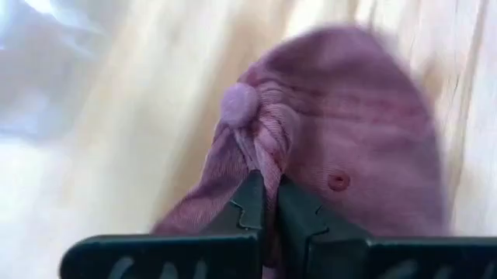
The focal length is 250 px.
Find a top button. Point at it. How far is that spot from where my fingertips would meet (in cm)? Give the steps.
Where the fingertips would meet: pixel (273, 185), depth ≈ 11.0 cm
Top button: pixel (238, 104), depth ≈ 11.5 cm
Ahead = object depth − fingertip depth = 11.5 − 11.0 = 0.5 cm
Right of the fingertips ≈ -1.5 cm
Down from the fingertips ≈ -3.6 cm
Distance = √(ahead² + right² + down²) = √(0.5² + (-1.5)² + (-3.6)²) = 3.9 cm
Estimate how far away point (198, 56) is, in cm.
17.2
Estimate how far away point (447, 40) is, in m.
0.18
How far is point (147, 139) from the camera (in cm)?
16.1
